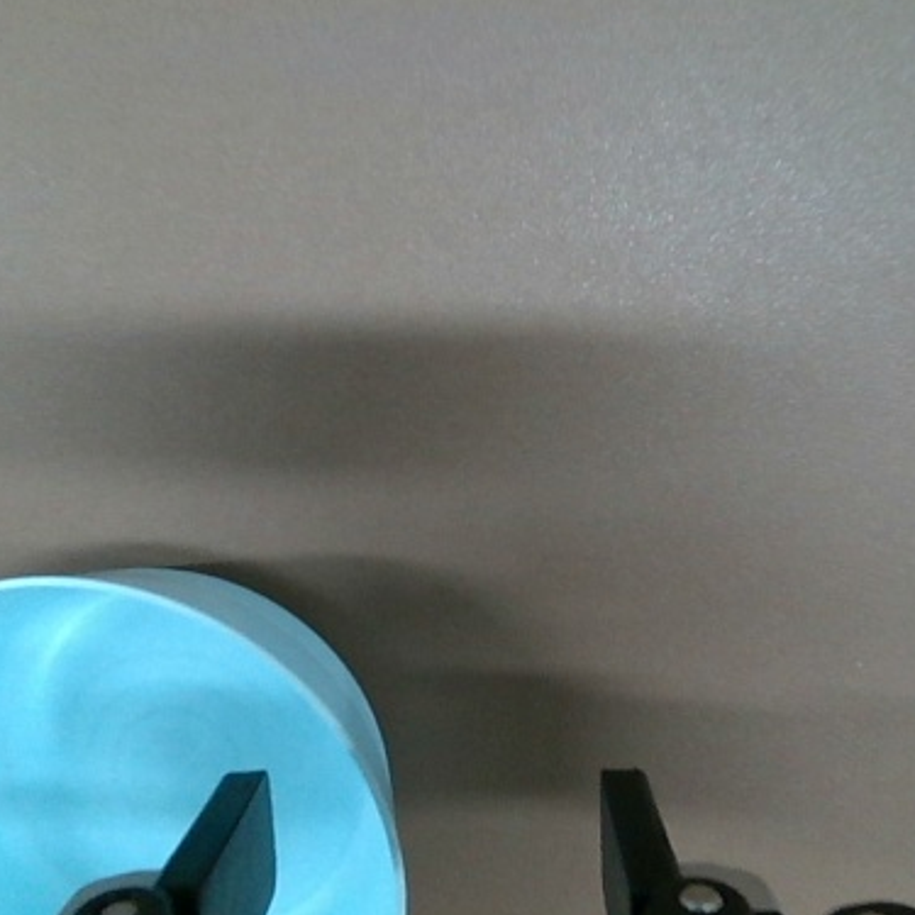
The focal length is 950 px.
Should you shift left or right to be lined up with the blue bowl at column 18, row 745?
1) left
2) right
1)
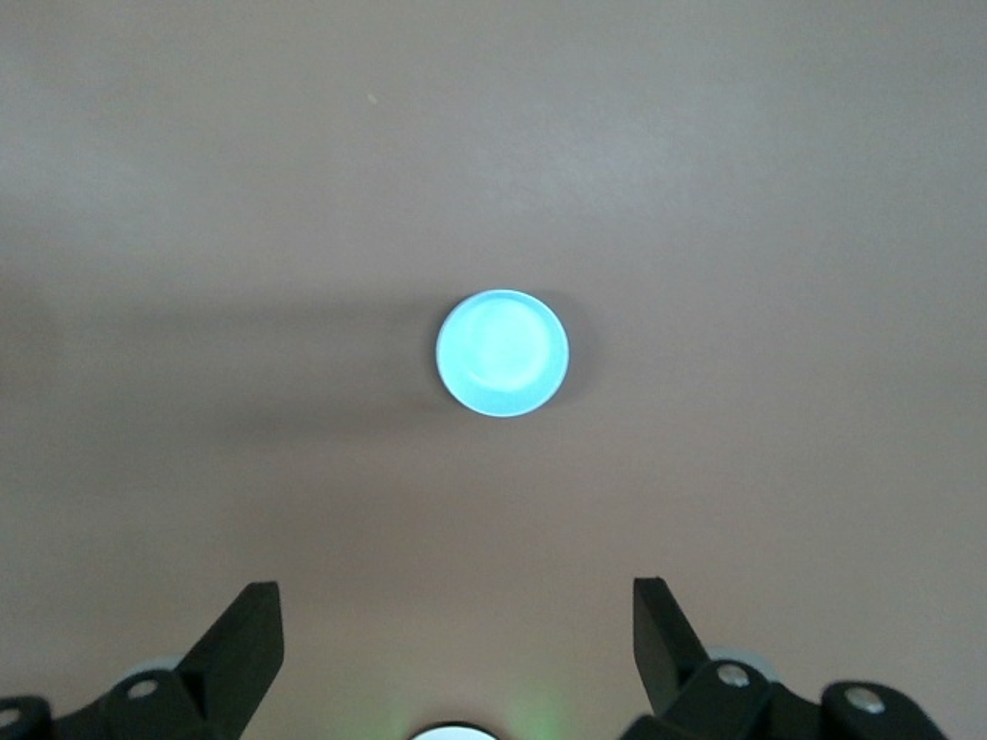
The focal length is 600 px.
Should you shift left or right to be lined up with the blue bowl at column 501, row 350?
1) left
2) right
2)
